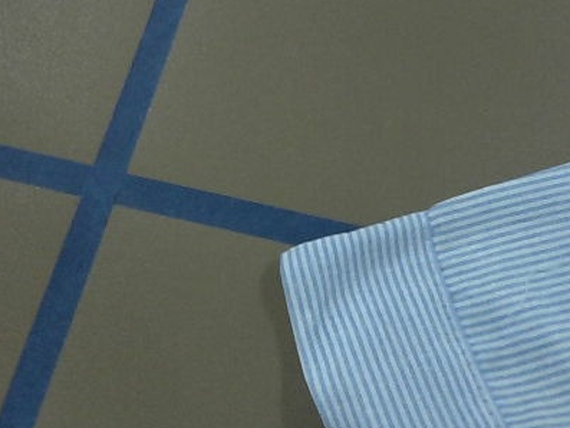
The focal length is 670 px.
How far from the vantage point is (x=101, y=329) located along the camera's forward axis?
0.623 feet

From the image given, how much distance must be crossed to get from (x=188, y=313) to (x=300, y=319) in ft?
0.106

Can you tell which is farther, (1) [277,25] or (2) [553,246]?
(1) [277,25]

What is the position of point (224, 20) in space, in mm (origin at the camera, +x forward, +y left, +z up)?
(215, 19, 62)

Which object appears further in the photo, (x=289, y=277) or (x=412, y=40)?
(x=412, y=40)

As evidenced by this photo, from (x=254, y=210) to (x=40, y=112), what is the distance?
7.2cm

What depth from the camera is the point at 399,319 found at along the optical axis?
178mm

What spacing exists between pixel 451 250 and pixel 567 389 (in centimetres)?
4.7

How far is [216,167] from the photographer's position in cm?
20.1

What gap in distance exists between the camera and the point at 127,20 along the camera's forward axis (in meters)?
0.217

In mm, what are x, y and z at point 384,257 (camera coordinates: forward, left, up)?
(184, -27, -12)

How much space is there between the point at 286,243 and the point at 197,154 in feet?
0.126

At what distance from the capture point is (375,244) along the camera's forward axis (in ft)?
0.606

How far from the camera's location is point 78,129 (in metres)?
0.207

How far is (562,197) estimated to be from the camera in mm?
187

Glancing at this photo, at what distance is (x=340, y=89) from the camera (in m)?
0.206

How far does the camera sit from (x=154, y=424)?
0.597ft

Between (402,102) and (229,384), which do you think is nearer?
(229,384)

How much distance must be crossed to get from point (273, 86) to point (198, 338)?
0.079 metres

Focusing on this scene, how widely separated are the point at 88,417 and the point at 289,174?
0.085 meters

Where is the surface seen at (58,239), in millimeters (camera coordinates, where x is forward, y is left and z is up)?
(198, 64, -7)
